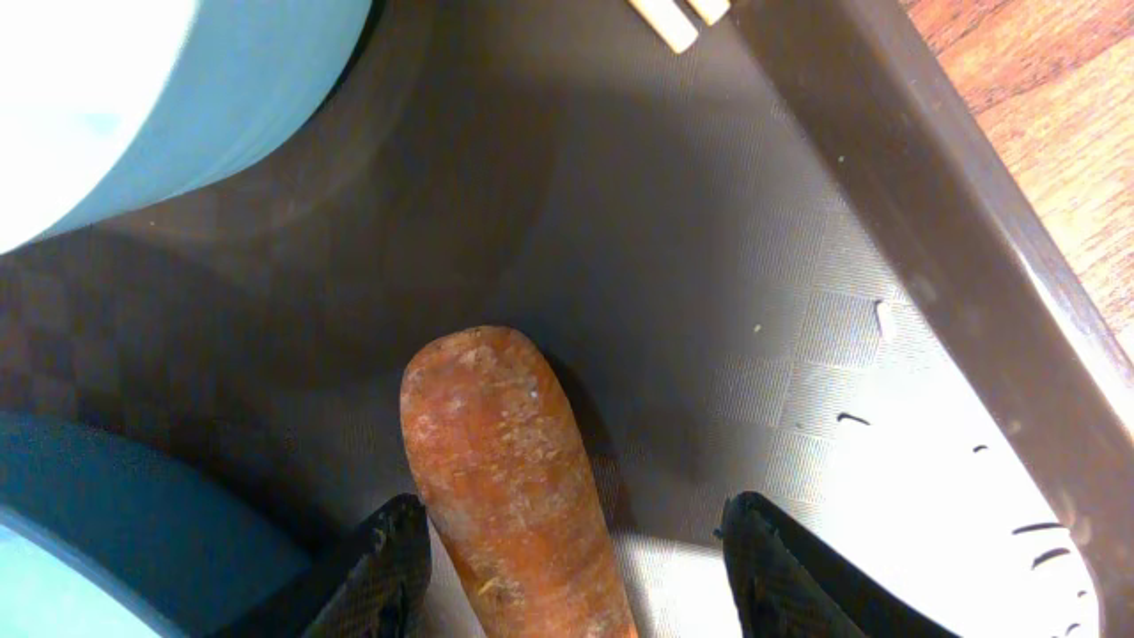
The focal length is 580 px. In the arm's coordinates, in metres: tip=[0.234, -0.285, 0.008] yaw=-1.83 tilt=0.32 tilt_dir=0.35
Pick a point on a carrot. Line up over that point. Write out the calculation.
Carrot: at (493, 442)
Where the gripper would land: (565, 524)
Error right in the image ~ -0.007 m
Error up in the image ~ 0.020 m
Image right, in the arm's axes = (cos(yaw), sin(yaw)) = (cos(-1.83), sin(-1.83)) = (-0.256, -0.967)
Image up, in the arm's axes = (-sin(yaw), cos(yaw)) = (0.967, -0.256)
Move = error right * image right + error up * image up = -0.007 * (-0.256, -0.967) + 0.020 * (0.967, -0.256) = (0.021, 0.002) m
New position = tip + move = (0.234, -0.285) + (0.021, 0.002) = (0.255, -0.283) m
Length of the move = sqrt(0.021**2 + 0.002**2) = 0.021 m
Lined up before moving (within 0.02 m)? 0.021 >= 0.02, so no
